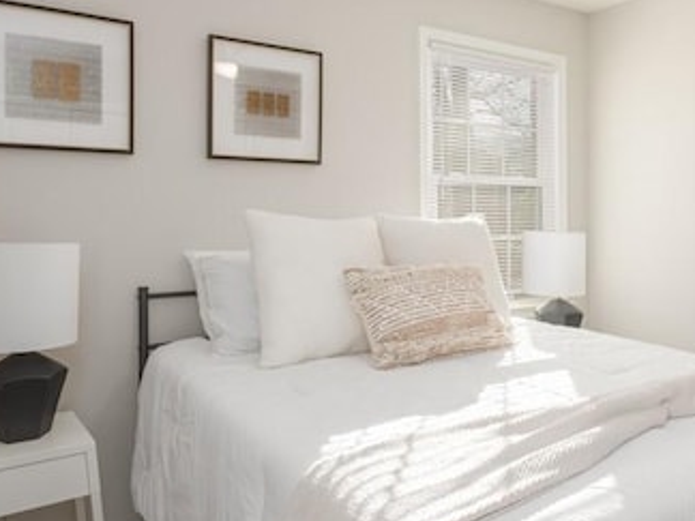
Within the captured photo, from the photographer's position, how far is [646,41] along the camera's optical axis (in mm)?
3591

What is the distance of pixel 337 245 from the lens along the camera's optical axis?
2.50m

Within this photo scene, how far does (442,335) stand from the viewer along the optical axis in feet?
7.60

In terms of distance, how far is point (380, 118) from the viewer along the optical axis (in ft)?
10.5

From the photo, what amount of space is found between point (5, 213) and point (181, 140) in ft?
2.25

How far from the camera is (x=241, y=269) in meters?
2.53

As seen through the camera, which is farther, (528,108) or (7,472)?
(528,108)

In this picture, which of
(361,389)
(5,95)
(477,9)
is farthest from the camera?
(477,9)

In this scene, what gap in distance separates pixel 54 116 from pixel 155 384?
104 centimetres

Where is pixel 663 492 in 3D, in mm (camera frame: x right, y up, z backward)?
(605, -439, -1231)

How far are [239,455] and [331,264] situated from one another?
0.91m

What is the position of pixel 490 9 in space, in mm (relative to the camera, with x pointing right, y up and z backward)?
(808, 1416, -3535)

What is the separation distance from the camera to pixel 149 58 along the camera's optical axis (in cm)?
261

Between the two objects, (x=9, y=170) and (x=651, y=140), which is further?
(x=651, y=140)

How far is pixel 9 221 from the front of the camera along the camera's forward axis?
2.40 m

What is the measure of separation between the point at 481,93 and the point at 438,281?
5.27ft

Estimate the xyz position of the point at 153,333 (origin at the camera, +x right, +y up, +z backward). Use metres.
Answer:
(-0.76, -0.28, -2.69)

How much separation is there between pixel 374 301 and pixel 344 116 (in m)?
1.12

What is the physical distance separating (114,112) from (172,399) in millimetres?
1110

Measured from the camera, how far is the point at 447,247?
2711 mm

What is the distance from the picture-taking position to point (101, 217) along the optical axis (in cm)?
256

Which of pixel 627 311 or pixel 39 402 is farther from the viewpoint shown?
pixel 627 311

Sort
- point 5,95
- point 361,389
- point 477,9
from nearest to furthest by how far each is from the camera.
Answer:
point 361,389, point 5,95, point 477,9
